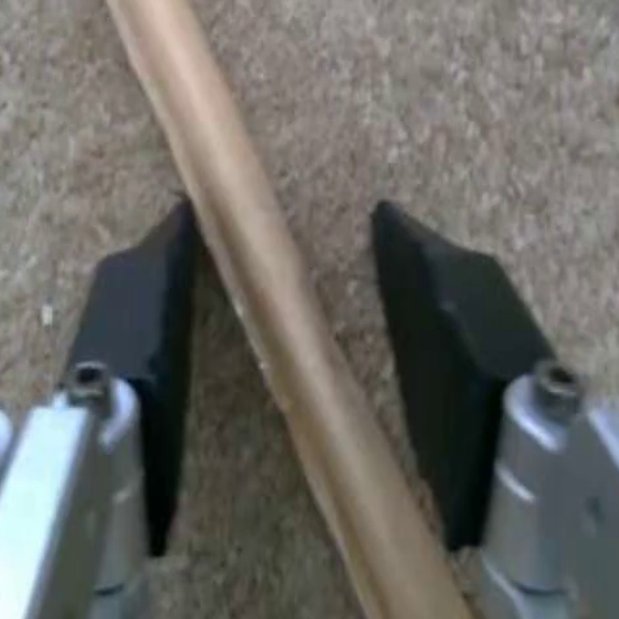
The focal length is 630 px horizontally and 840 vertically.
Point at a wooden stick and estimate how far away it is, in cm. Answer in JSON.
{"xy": [219, 180], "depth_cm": 12.0}
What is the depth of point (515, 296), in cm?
9.1
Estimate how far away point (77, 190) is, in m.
0.138
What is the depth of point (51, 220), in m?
0.136
